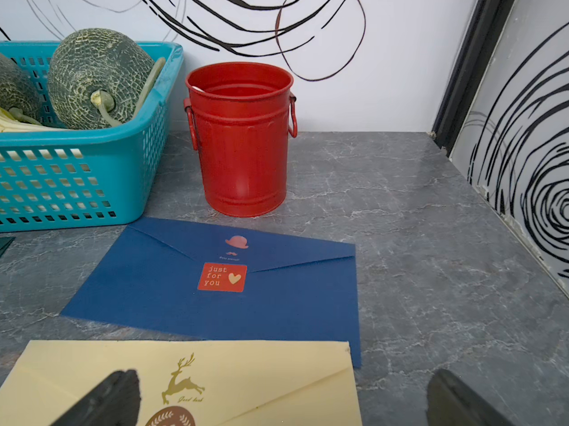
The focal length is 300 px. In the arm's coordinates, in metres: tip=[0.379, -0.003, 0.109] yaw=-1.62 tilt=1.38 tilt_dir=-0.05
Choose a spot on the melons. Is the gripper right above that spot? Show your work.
Melons: at (97, 76)
Where the gripper would land: below the image
Offset right in the image ≈ -0.190 m
Offset up in the image ≈ 0.272 m
Image right, in the arm's axes = (cos(yaw), sin(yaw)) = (cos(-1.62), sin(-1.62)) = (-0.049, -0.999)
Image up, in the arm's axes = (-sin(yaw), cos(yaw)) = (0.999, -0.049)
Move = offset right × image right + offset up × image up = -0.190 × (-0.049, -0.999) + 0.272 × (0.999, -0.049) = (0.281, 0.176) m
New position = tip + move = (0.379, -0.003) + (0.281, 0.176) = (0.660, 0.173) m
Distance to move = √(0.281² + 0.176²) = 0.332 m
Lined up (within 0.02 m)? 0.332 ≥ 0.02, so no
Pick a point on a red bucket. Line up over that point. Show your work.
Red bucket: at (241, 154)
Where the gripper would land: below the image
Offset right in the image ≈ -0.040 m
Offset up in the image ≈ 0.197 m
Image right, in the arm's axes = (cos(yaw), sin(yaw)) = (cos(-1.62), sin(-1.62)) = (-0.049, -0.999)
Image up, in the arm's axes = (-sin(yaw), cos(yaw)) = (0.999, -0.049)
Move = offset right × image right + offset up × image up = -0.040 × (-0.049, -0.999) + 0.197 × (0.999, -0.049) = (0.199, 0.030) m
New position = tip + move = (0.379, -0.003) + (0.199, 0.030) = (0.578, 0.027) m
Distance to move = √(0.199² + 0.030²) = 0.201 m
Lined up already (within 0.02 m)? 0.201 ≥ 0.02, so no
